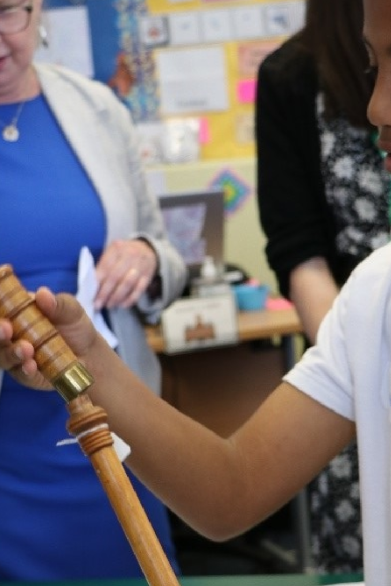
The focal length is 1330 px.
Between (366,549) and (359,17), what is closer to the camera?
(366,549)

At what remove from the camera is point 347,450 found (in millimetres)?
1760

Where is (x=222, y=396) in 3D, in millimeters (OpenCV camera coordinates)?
(64, 251, 3201)

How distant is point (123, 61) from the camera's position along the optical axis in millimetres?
3701

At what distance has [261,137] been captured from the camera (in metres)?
1.80

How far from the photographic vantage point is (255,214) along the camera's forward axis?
3672 millimetres

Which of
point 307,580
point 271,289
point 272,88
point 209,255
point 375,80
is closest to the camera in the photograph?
point 375,80

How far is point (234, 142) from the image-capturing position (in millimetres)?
3725

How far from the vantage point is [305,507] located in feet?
10.1

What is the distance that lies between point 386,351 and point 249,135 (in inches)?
110

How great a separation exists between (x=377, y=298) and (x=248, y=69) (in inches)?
108

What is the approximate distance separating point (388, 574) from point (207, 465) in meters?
0.16

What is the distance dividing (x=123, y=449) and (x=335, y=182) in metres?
0.79

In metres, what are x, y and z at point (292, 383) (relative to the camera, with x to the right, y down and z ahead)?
(0.08, 0.07, 1.04)

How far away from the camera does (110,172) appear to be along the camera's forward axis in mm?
1830

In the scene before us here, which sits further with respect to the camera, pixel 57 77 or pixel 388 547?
pixel 57 77

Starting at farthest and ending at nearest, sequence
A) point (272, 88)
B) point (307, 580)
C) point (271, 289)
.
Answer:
point (271, 289) → point (272, 88) → point (307, 580)

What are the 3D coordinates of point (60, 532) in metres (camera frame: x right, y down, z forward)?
(-0.18, 0.32, 1.75)

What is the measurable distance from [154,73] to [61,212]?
202 centimetres

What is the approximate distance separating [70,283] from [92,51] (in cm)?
206

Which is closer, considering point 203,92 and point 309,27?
point 309,27

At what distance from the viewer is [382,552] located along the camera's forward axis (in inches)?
37.4

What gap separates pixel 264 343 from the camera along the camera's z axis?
320 centimetres
